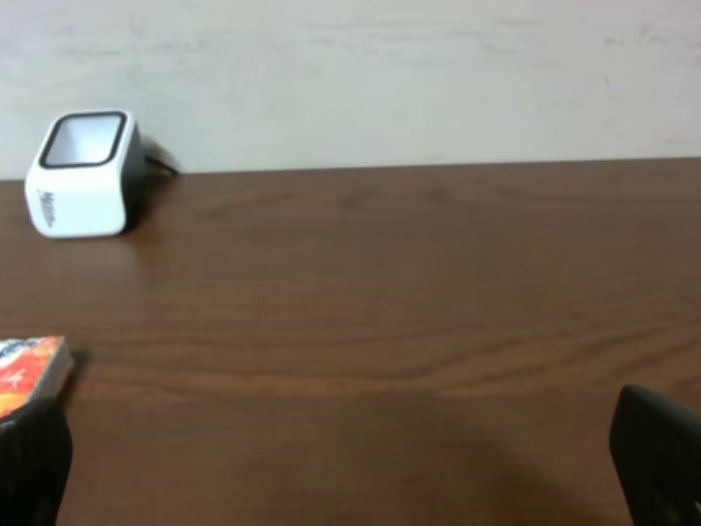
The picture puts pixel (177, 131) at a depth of 58.7 centimetres.
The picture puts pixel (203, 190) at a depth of 57.2 centimetres.
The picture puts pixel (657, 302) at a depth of 38.9 centimetres.
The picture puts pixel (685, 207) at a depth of 50.8 centimetres.
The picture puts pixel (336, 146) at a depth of 60.1 centimetres.
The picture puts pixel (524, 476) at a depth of 27.3 centimetres.
